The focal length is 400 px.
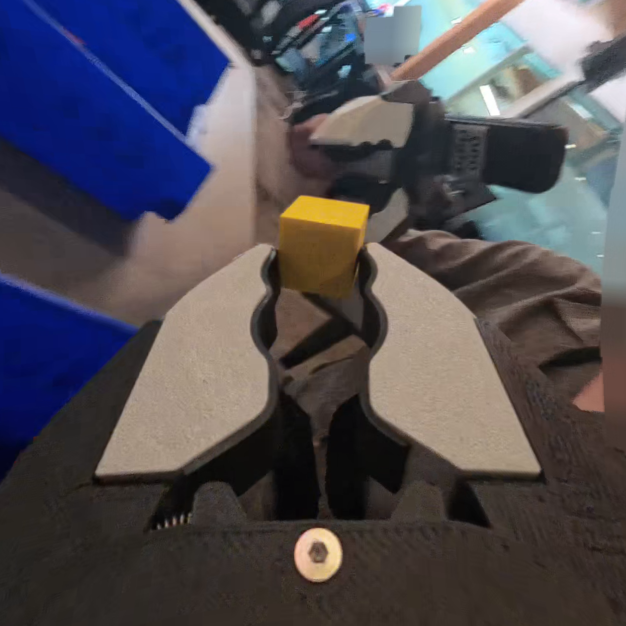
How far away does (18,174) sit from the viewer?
280 millimetres

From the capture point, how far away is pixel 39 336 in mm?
163

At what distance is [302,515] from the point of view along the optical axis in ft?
1.21

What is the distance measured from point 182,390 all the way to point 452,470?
5.0cm

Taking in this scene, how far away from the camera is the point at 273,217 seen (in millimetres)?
2265

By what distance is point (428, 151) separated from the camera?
27.7cm

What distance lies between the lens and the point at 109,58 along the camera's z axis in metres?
0.40

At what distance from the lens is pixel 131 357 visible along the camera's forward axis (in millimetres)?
86

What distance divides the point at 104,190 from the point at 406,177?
0.761 feet

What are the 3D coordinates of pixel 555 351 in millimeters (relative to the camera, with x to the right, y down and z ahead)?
(247, 36, 406)

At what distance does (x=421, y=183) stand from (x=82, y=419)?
0.878 feet

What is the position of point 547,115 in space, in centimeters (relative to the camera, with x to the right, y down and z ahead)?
(250.2, -212.7, 402.2)

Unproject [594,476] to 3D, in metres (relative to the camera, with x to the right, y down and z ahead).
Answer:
(0.044, 0.025, 0.063)

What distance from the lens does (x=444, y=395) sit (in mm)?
76

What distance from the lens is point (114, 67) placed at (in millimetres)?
403

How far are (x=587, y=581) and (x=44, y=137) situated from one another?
13.73 inches
